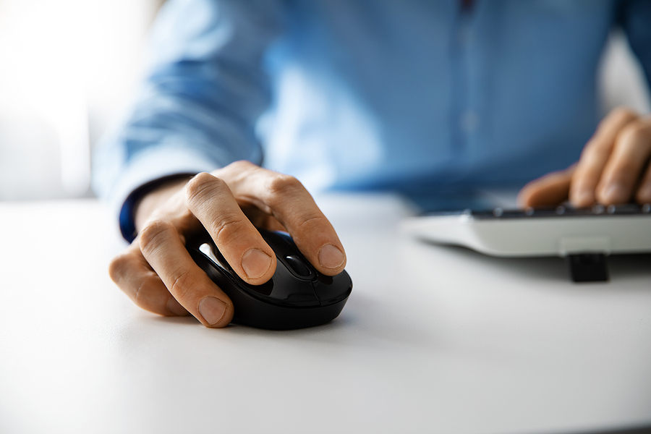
What is the distance between the keyboard foot near column 588, row 267 and the black computer mouse near column 281, row 291, measured point to point? I need it in cm. Just the number.
Answer:
17.3
Of the black computer mouse and the keyboard foot, which has the smaller depth?
Answer:
black computer mouse
How far does the keyboard foot extend at its longest? I need it in cm. Just the number.
Answer:
2.2
